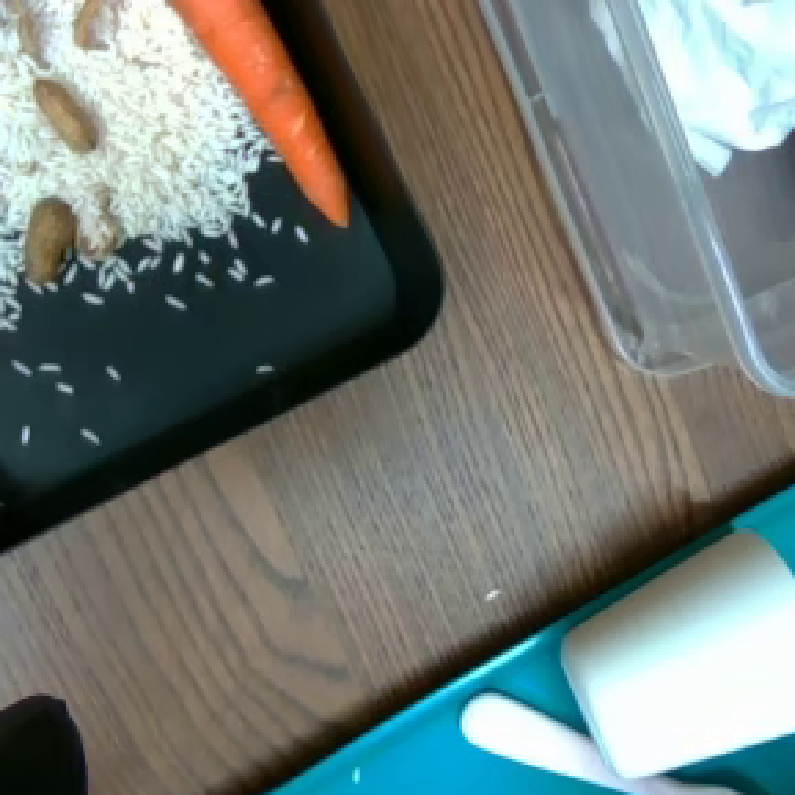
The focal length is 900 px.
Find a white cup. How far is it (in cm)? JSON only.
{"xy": [700, 664], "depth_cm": 31.9}
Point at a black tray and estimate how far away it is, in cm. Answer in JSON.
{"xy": [226, 361], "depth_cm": 31.6}
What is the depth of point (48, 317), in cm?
29.8
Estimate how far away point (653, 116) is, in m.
0.258
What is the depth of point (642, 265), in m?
0.354
